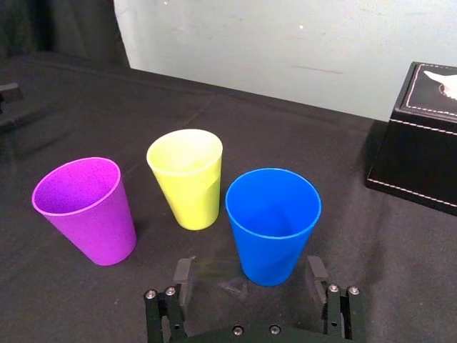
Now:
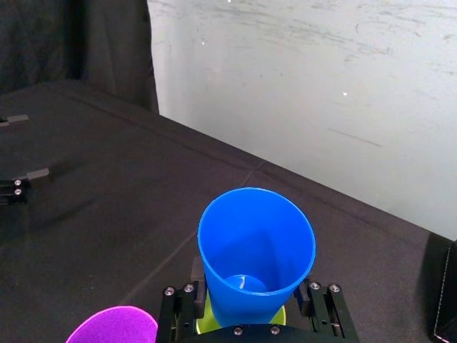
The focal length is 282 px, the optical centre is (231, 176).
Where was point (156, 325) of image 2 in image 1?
[116, 163]
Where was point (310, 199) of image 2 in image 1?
[268, 109]
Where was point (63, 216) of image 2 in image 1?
[44, 146]
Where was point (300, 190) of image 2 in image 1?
[259, 104]
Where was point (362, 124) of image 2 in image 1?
[321, 55]
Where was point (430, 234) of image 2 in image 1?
[373, 121]
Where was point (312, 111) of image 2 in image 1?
[275, 52]
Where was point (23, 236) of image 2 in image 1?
[9, 163]
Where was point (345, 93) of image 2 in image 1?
[301, 26]
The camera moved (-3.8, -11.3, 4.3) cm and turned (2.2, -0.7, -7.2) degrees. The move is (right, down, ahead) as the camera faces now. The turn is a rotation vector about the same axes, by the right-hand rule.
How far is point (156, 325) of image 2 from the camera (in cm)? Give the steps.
In image 1: (116, 163)
Lens distortion: small
Corrected for the turn = (116, 163) rotated by (-2.2, 0.7, 7.2) degrees = (122, 160)
Shift in y = 160 - 325 = -165 px
Pixels from centre = 160 - 176 = -16 px
Depth = (focal length · move down - pixels from centre · move ahead) / shift = (282 · (-11.3) - (-16) · 4.3) / (-165) = (-3186.6 - (-68.8)) / (-165) = -3117.8 / (-165) = 18.9 cm
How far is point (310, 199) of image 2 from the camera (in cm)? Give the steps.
In image 1: (268, 109)
Lens distortion: small
Corrected for the turn = (268, 109) rotated by (-2.2, 0.7, 7.2) degrees = (279, 126)
Shift in y = 126 - 199 = -73 px
Pixels from centre = 126 - 176 = -50 px
Depth = (focal length · move down - pixels from centre · move ahead) / shift = (282 · (-11.3) - (-50) · 4.3) / (-73) = (-3186.6 - (-215)) / (-73) = -2971.6 / (-73) = 40.7 cm
